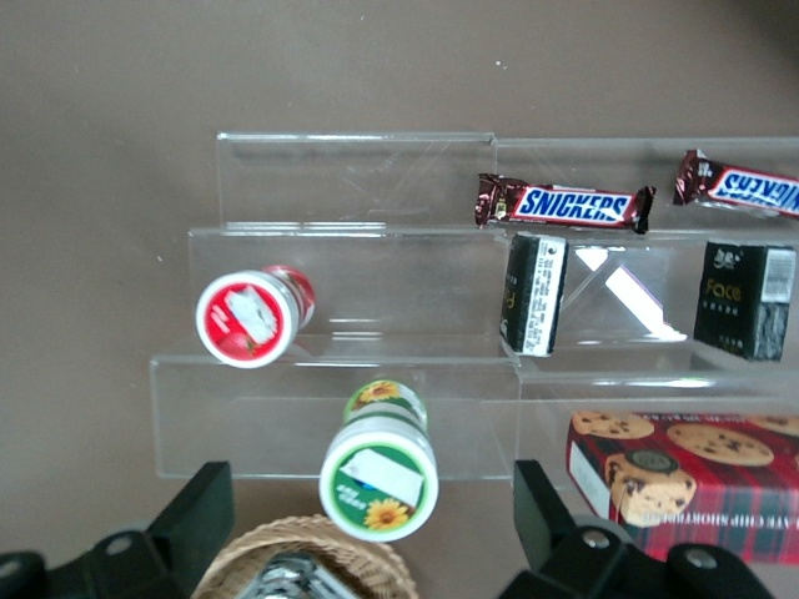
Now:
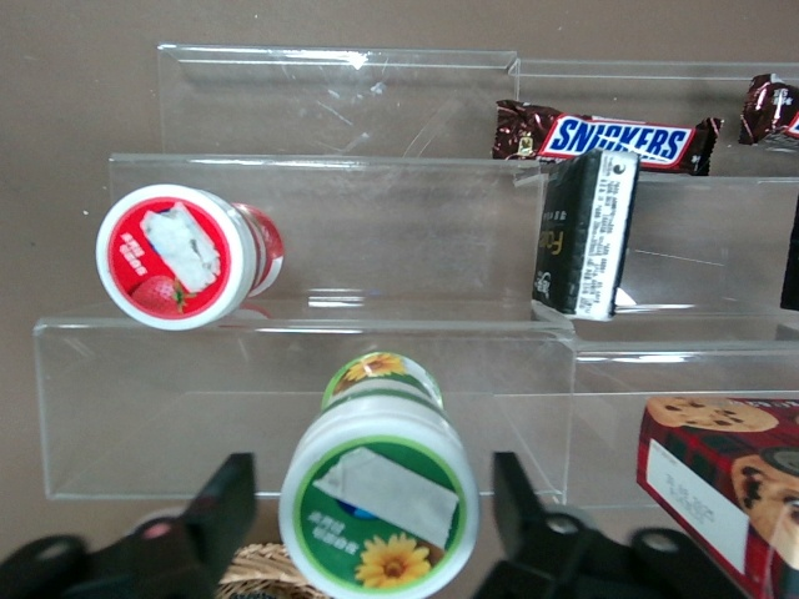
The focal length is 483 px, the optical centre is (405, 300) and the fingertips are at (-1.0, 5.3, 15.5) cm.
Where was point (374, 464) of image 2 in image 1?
[374, 458]
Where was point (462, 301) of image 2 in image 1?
[447, 335]
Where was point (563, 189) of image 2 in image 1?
[516, 260]
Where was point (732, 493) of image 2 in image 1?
[604, 478]
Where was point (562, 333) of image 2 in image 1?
[511, 367]
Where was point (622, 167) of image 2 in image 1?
[554, 250]
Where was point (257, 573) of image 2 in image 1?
[296, 536]
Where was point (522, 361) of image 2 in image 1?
[483, 385]
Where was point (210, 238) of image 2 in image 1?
[270, 309]
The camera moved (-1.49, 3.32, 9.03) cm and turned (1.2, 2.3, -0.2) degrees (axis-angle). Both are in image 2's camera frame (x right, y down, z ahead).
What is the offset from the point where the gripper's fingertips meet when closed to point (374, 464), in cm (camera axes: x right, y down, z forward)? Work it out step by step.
Match in image 1: (374, 458)
Lens distortion: small
Without the rotation = (374, 458) rotated by (-1.2, -2.3, 0.2) degrees = (354, 470)
Disparity in x = 354 - 374 = -20 px
Pixels from centre = 354 - 405 = -51 px
Depth = (focal length * move right - pixels from centre * move ahead) / disparity = (483 * (-1.49) - (-51) * 9.03) / (-20) = (-719.67 - (-460.53)) / (-20) = -259.14 / (-20) = 13.0 cm
Right of the camera = (x - centre x) * depth / focal length = (374 - 405) * 13.0 / 483 = -0.8 cm
Down from the camera = (y - centre y) * depth / focal length = (464 - 300) * 13.0 / 483 = 4.4 cm
From the fingertips = (right, down, depth) - fingertips = (-0.8, 4.4, 13.0) - (-1.0, 5.3, 15.5) = (0.2, -0.9, -2.5) cm
If I closed now, would that point be between the fingertips? maybe
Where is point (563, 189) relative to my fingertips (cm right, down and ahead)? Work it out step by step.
Match in image 1: (516, 260)
Lens distortion: small
Without the rotation = (516, 260) rotated by (-1.2, -2.3, 0.2) degrees = (496, 271)
Disparity in y = 271 - 189 = 82 px
Pixels from centre = 271 - 300 = -29 px
Depth = (focal length * move down - pixels from centre * move ahead) / disparity = (483 * 3.32 - (-29) * 9.03) / 82 = (1603.56 - (-261.87)) / 82 = 1865.43 / 82 = 22.7 cm
Right of the camera = (x - centre x) * depth / focal length = (563 - 405) * 22.7 / 483 = 7.4 cm
Down from the camera = (y - centre y) * depth / focal length = (189 - 300) * 22.7 / 483 = -5.2 cm
From the fingertips = (right, down, depth) - fingertips = (7.4, -5.2, 22.7) - (-1.0, 5.3, 15.5) = (8.4, -10.5, 7.2) cm
If I closed now, would that point be between the fingertips? no
